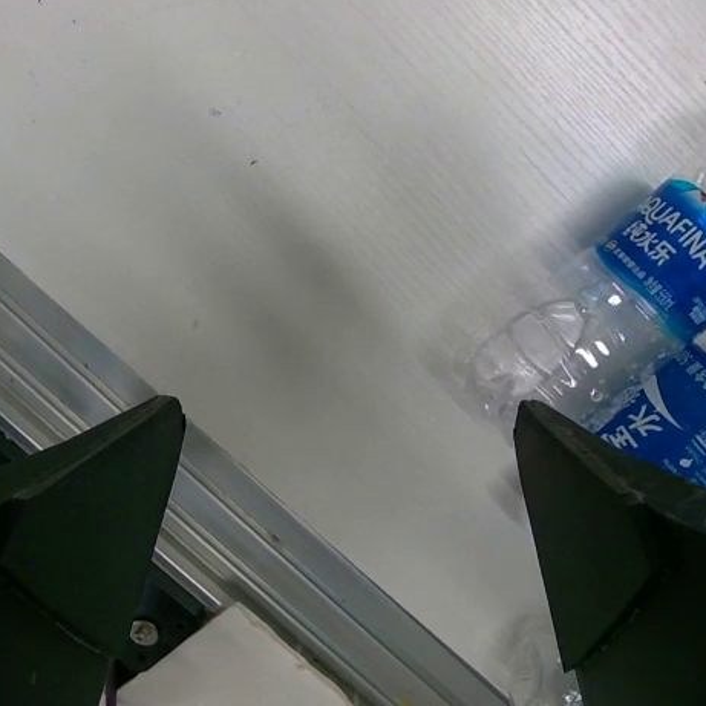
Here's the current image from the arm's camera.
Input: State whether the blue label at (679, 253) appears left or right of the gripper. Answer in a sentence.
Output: With respect to the fingers, the blue label at (679, 253) is located on the right.
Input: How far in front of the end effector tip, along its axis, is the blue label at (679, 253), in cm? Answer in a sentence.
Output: The fingertips would come level with the blue label at (679, 253) after a forward move of 8.7 cm.
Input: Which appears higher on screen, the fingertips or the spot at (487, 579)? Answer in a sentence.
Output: In the photo, the fingertips appear higher than the spot at (487, 579).
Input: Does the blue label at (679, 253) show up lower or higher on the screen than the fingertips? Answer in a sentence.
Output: The blue label at (679, 253) is higher in the picture.
